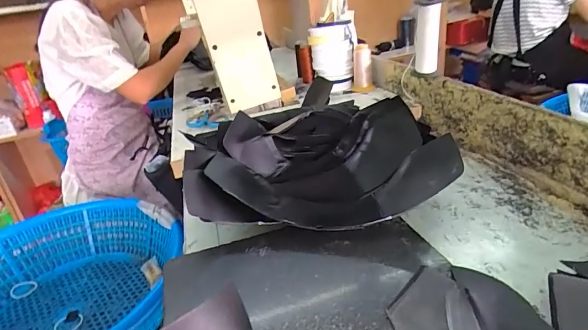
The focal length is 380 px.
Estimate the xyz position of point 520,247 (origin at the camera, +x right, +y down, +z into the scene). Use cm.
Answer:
(27.2, 9.9, 46.2)

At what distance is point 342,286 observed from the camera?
0.40 meters

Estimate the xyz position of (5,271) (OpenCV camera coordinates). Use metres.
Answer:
(-0.689, 0.256, 0.921)

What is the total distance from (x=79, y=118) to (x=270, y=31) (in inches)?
47.50

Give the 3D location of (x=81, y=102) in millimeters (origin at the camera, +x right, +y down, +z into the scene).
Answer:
(-628, -184, 1137)

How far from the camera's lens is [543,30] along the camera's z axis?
1.54 meters

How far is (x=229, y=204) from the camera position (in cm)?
49.7

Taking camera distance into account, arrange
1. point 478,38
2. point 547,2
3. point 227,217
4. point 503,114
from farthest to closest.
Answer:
point 478,38
point 547,2
point 503,114
point 227,217

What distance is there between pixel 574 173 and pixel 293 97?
65.8 cm

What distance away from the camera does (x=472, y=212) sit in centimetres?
53.7

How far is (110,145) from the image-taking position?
44.49 inches

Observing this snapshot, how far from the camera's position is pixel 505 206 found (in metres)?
0.54

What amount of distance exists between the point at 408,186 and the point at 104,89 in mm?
907

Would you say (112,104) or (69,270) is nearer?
(69,270)

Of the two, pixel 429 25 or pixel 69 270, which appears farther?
pixel 69 270

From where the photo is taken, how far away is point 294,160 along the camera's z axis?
23.74 inches

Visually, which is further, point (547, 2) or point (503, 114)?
point (547, 2)

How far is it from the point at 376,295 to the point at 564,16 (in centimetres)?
168.1

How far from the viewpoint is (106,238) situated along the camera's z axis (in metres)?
1.01

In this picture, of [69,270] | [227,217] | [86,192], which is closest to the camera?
[227,217]

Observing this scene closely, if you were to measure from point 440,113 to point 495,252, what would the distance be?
0.39m

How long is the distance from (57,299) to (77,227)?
0.604ft

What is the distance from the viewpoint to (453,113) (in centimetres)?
73.3
